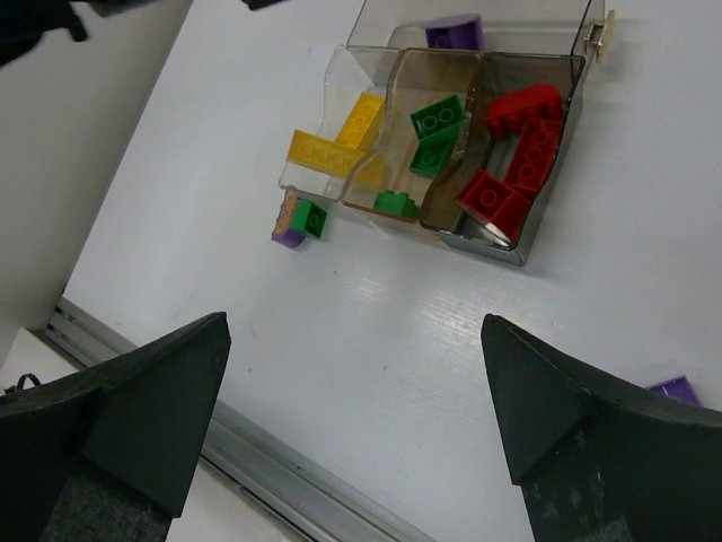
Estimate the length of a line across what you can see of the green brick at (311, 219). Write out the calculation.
Physical size ≈ 3.5 cm
Endpoints: (294, 213), (324, 224)
Size in the image = √((324 − 294)² + (224 − 213)²) = 32 px
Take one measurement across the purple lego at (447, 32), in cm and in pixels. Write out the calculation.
Physical size ≈ 5.2 cm
Endpoints: (425, 32), (481, 32)
Size in the image = 481 − 425 = 56 px
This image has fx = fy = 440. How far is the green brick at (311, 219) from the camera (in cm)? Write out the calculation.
Distance = focal length × physical size / size in the image = 440 × 3.5 / 32 = 48.1 cm
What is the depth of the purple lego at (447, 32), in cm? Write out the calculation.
Distance = focal length × physical size / size in the image = 440 × 5.2 / 56 = 40.9 cm
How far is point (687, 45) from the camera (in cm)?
35.7
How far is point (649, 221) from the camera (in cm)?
33.8
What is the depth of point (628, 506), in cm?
6.6
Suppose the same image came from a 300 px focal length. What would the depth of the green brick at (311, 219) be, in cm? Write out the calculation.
Distance = focal length × physical size / size in the image = 300 × 3.5 / 32 = 32.8 cm
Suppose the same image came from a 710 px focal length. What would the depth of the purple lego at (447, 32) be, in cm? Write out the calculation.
Distance = focal length × physical size / size in the image = 710 × 5.2 / 56 = 65.9 cm
